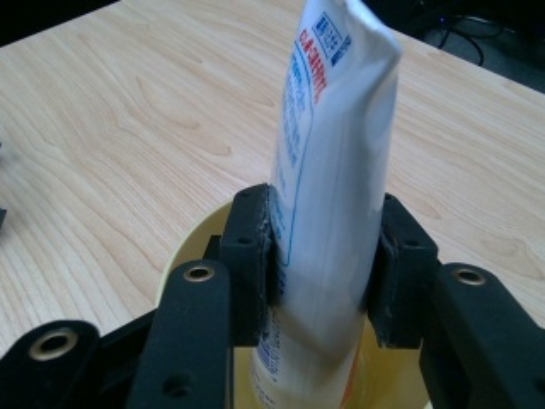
From the look of it, the point at x=123, y=28 is 40.3 centimetres from the camera.
In this photo, of the point at x=474, y=193 and the point at x=338, y=321, the more distant one is the point at x=474, y=193.
In camera coordinates, the point at x=479, y=217 has a depth of 24.0 centimetres.
The distance from the camera to the point at x=206, y=169 is 27.4 centimetres.
Looking through the camera, the point at x=230, y=155 is about 28.2 centimetres away.
